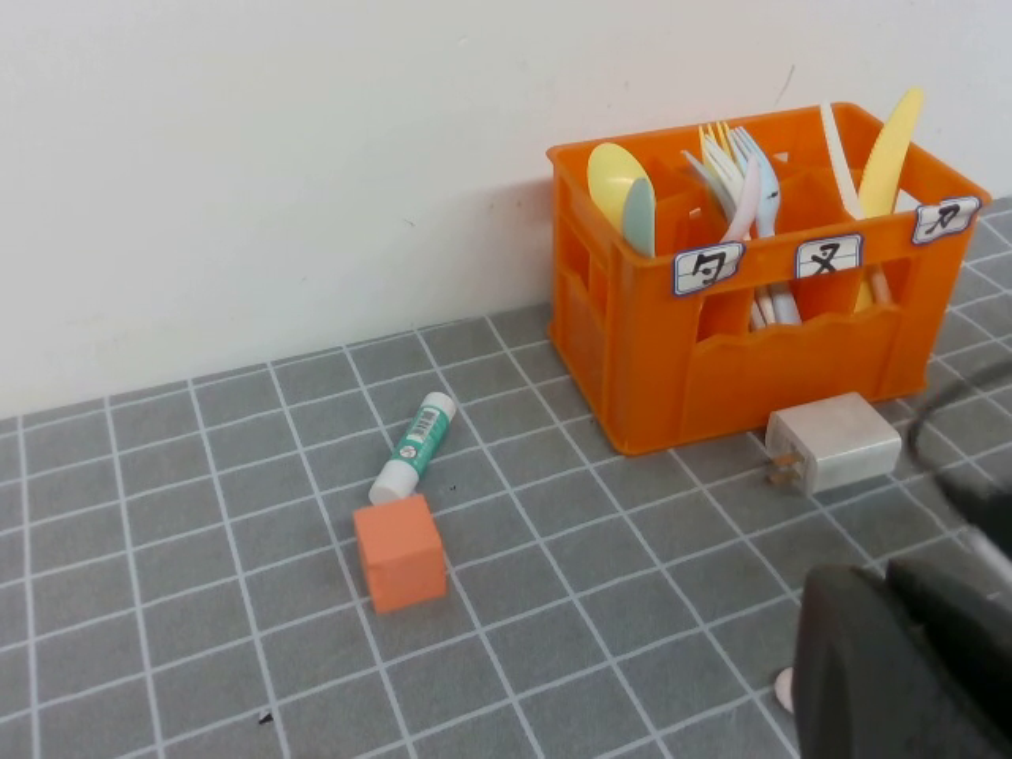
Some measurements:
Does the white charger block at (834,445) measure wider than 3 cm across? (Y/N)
Y
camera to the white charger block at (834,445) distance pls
about 51.7 cm
